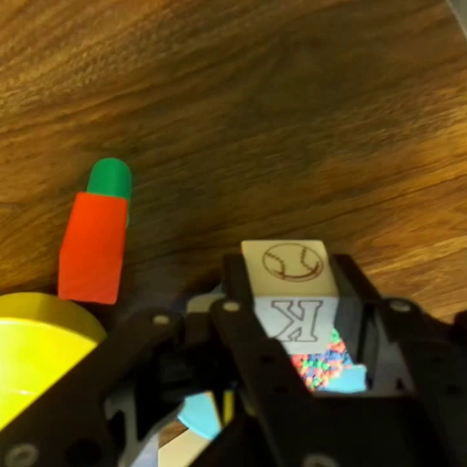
[INFO] closer: the pale block near (292,292) or the orange block near (95,249): The pale block.
[INFO] required jaw opening for the orange block near (95,249): 3.0 centimetres.
[INFO] real distance the orange block near (95,249) to the pale block near (292,292): 11.2 centimetres.
